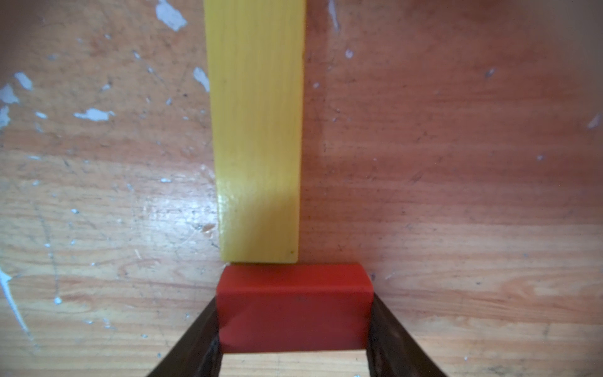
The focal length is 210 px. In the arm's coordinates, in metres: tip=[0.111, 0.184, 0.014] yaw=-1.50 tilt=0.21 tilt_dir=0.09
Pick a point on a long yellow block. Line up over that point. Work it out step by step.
Long yellow block: pixel (257, 130)
Going straight down, the gripper lands at: (296, 305)
Gap right in the picture ≈ -0.014 m
Gap up in the picture ≈ 0.071 m
Picture right, in the arm's axes = (cos(yaw), sin(yaw)) = (cos(-1.50), sin(-1.50)) = (0.071, -0.997)
Picture up, in the arm's axes = (-sin(yaw), cos(yaw)) = (0.997, 0.071)
Move = gap right · picture right + gap up · picture up = -0.014 · (0.071, -0.997) + 0.071 · (0.997, 0.071) = (0.070, 0.019) m
Goal = tip + move = (0.111, 0.184) + (0.070, 0.019) = (0.181, 0.203) m
Distance to move = √(0.070² + 0.019²) = 0.073 m
Lined up already (within 0.02 m)? 0.073 ≥ 0.02, so no
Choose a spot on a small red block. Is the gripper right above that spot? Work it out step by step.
Small red block: pixel (294, 293)
Going straight down, the gripper lands at: (296, 305)
Gap right in the picture ≈ -0.002 m
Gap up in the picture ≈ 0.018 m
Picture right, in the arm's axes = (cos(yaw), sin(yaw)) = (cos(-1.50), sin(-1.50)) = (0.071, -0.997)
Picture up, in the arm's axes = (-sin(yaw), cos(yaw)) = (0.997, 0.071)
Move = gap right · picture right + gap up · picture up = -0.002 · (0.071, -0.997) + 0.018 · (0.997, 0.071) = (0.018, 0.003) m
Goal = tip + move = (0.111, 0.184) + (0.018, 0.003) = (0.129, 0.187) m
Distance to move = √(0.018² + 0.003²) = 0.018 m
Lined up (within 0.02 m)? 0.018 < 0.02, so yes
